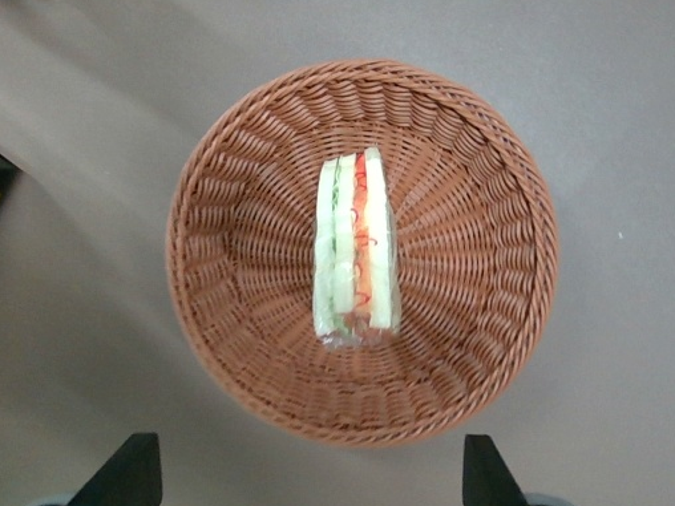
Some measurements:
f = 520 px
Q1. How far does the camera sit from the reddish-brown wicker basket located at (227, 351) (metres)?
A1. roughly 0.42 m

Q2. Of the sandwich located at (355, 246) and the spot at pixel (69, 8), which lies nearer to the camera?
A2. the sandwich located at (355, 246)

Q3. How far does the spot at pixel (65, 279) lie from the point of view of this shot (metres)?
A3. roughly 0.48 m

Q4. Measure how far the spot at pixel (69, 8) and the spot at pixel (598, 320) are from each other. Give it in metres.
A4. roughly 0.51 m

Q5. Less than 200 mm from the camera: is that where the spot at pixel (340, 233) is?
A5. no

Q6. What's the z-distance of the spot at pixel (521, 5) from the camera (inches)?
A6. roughly 15 in

